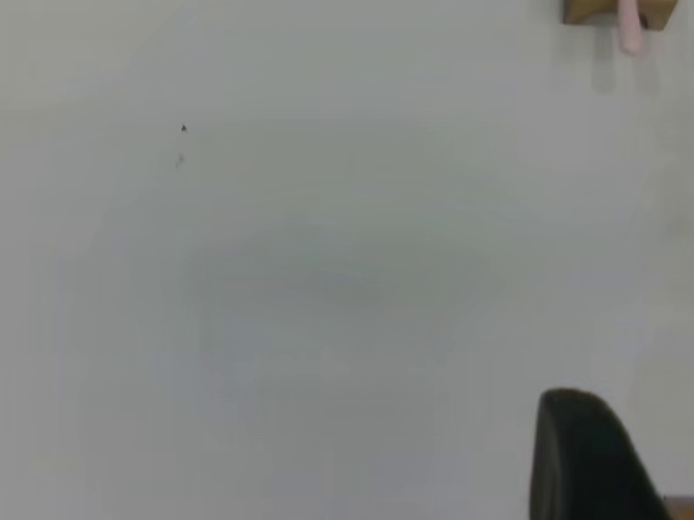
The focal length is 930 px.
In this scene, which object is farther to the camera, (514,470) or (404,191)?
(404,191)

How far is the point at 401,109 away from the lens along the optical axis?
1.814ft

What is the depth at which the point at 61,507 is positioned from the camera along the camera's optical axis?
1.510 ft

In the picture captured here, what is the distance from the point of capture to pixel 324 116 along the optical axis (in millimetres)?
551

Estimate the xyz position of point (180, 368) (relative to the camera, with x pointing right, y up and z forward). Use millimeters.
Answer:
(-87, -57, 488)

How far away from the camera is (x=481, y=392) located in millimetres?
484

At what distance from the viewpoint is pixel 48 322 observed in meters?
0.498

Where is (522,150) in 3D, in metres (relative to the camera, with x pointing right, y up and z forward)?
(0.101, 0.064, 0.542)

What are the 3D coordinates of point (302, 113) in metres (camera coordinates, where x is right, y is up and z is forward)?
(-0.026, 0.087, 0.551)

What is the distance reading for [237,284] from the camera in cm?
50.8

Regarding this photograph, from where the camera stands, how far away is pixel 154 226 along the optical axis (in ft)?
1.711

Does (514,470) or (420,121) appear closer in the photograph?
(514,470)

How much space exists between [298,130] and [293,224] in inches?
2.44

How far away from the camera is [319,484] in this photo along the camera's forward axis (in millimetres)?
465

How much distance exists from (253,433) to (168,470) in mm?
45

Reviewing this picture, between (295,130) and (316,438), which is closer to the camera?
(316,438)

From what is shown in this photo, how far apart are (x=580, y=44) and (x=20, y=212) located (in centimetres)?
34.5

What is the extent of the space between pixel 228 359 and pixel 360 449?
8.4cm

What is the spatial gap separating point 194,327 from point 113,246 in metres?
0.067

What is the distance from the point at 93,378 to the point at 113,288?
0.051 meters

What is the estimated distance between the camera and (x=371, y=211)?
1.725ft
